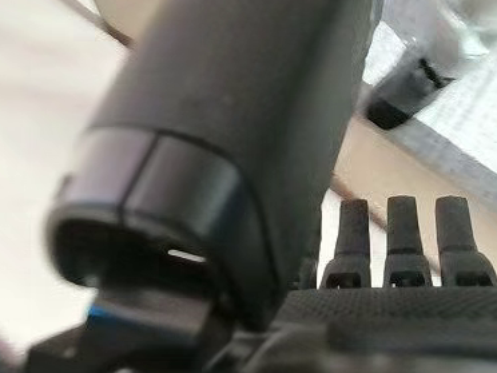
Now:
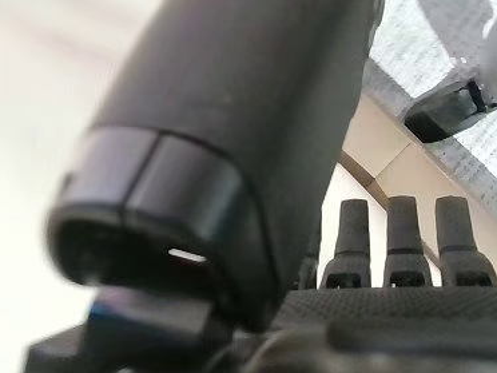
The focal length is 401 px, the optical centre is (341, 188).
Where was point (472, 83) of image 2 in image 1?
[424, 61]
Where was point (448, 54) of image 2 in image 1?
[396, 33]
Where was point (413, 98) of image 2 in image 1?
[370, 85]
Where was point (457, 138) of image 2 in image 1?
[418, 118]
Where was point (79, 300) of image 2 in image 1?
hidden
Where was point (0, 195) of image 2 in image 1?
out of view
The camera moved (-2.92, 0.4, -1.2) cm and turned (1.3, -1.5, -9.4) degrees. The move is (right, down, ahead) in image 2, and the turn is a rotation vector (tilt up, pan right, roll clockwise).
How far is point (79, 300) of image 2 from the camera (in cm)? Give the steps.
Same point in image 1: hidden, so can't triangulate
Estimated depth ≈ 25.5 cm
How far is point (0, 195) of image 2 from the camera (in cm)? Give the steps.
Same point in image 1: out of view, so can't triangulate
Estimated depth ≈ 26.2 cm
